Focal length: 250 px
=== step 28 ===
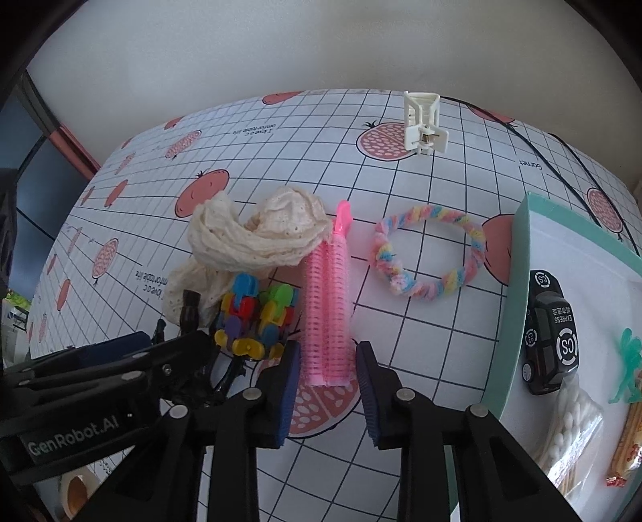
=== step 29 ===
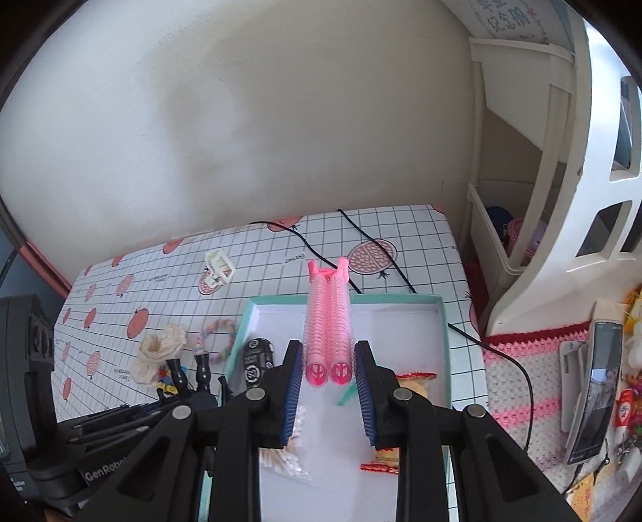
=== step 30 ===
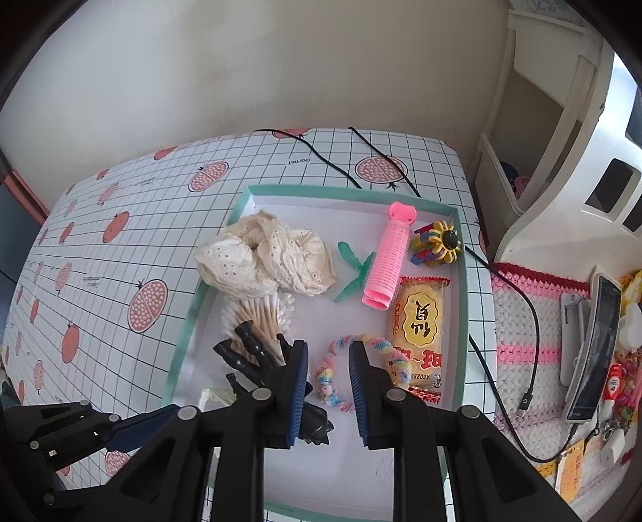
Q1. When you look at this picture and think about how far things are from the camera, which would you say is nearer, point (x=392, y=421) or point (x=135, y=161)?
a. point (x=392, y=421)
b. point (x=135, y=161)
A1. a. point (x=392, y=421)

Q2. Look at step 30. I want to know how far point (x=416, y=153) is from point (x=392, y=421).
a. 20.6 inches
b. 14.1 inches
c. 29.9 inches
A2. b. 14.1 inches

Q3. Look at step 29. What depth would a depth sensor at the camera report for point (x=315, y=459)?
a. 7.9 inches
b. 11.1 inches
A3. a. 7.9 inches

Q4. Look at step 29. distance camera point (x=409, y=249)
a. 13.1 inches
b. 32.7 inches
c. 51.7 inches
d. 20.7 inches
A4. a. 13.1 inches

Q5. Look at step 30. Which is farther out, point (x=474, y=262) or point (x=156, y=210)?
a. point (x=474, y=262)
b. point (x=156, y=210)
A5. b. point (x=156, y=210)

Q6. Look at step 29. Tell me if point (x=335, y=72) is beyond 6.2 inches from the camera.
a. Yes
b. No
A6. a. Yes

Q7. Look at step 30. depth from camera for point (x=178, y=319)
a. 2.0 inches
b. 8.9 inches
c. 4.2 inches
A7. b. 8.9 inches

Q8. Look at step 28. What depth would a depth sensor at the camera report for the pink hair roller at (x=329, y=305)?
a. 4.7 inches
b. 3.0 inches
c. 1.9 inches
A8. a. 4.7 inches

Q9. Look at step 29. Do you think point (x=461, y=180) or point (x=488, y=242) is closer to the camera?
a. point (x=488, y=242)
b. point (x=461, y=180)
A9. a. point (x=488, y=242)

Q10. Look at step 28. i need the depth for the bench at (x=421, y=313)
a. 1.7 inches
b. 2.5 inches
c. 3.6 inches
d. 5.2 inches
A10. d. 5.2 inches

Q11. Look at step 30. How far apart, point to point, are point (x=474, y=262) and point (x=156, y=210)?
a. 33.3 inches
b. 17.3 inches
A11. b. 17.3 inches

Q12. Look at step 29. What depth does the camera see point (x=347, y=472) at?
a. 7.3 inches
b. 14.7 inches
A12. a. 7.3 inches

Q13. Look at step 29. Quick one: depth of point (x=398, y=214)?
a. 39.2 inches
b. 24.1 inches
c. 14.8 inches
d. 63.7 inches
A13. c. 14.8 inches

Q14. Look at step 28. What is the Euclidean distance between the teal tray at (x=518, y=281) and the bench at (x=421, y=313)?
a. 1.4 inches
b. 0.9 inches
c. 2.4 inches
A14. c. 2.4 inches

